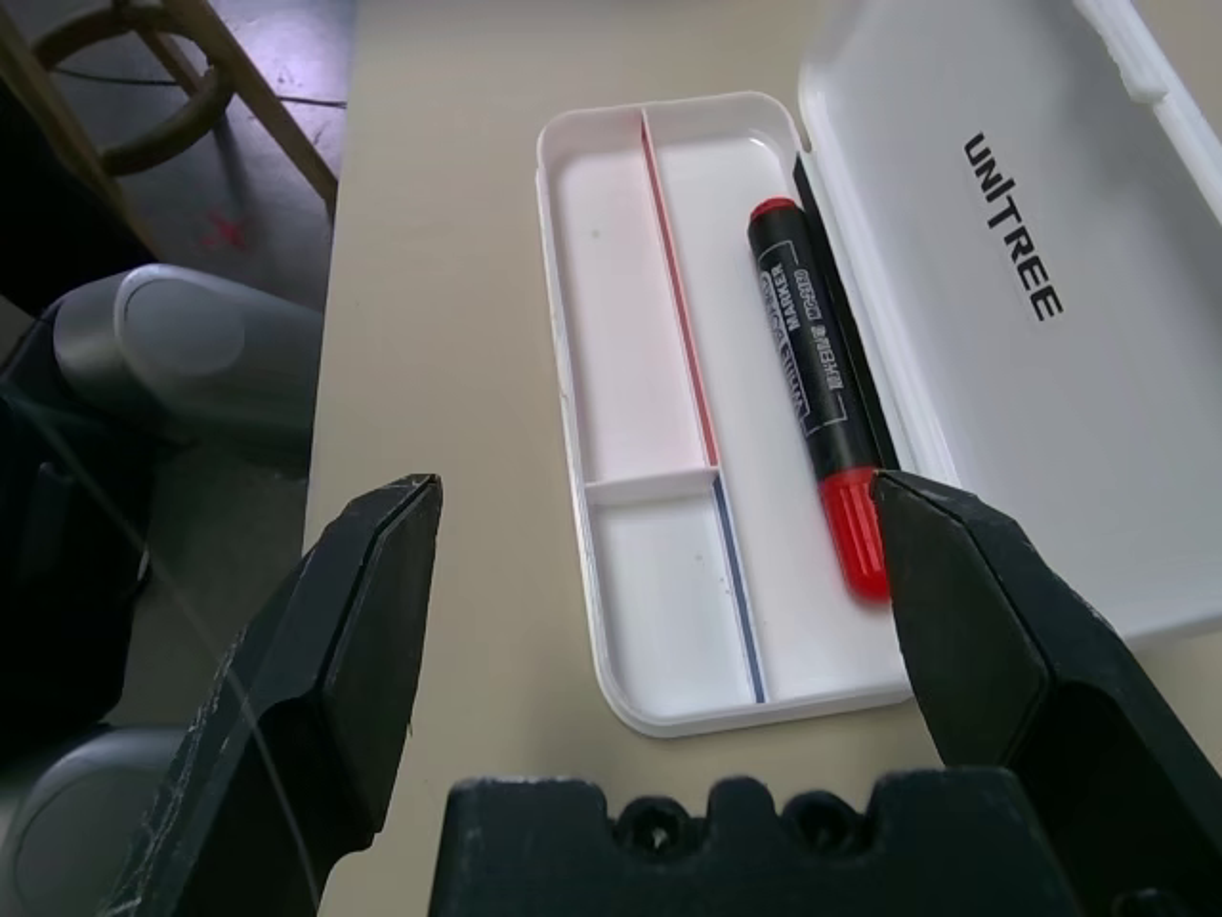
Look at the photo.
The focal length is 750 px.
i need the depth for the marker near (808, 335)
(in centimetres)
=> Approx. 21 centimetres.
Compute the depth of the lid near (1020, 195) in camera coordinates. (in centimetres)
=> Approx. 17 centimetres.
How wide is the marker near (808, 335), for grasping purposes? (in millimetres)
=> Approx. 17 millimetres.
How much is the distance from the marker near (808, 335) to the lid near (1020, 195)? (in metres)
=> Approx. 0.06 metres.
